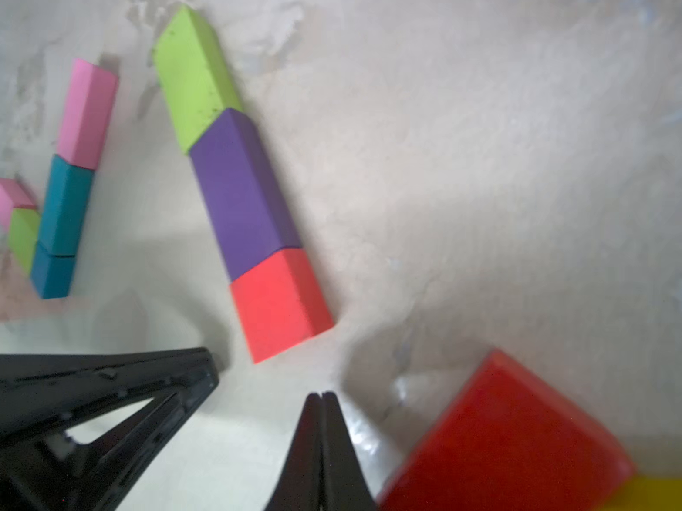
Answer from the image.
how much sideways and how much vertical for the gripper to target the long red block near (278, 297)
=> Left 1.5 centimetres, up 3.1 centimetres.
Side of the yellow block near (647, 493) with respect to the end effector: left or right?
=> Right.
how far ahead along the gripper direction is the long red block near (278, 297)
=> 1.7 centimetres.
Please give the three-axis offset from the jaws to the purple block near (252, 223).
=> Left 2.5 centimetres, up 4.9 centimetres, forward 3.4 centimetres.
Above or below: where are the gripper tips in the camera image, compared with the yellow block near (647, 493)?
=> Above.
